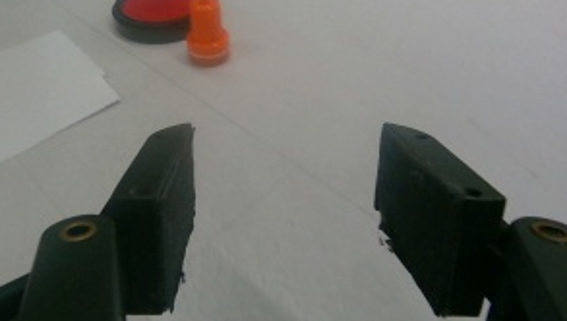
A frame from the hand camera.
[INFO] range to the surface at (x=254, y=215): 18.2 centimetres
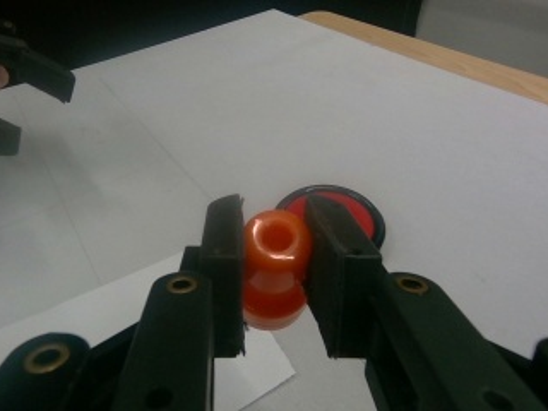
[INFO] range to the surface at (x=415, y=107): 35.7 centimetres
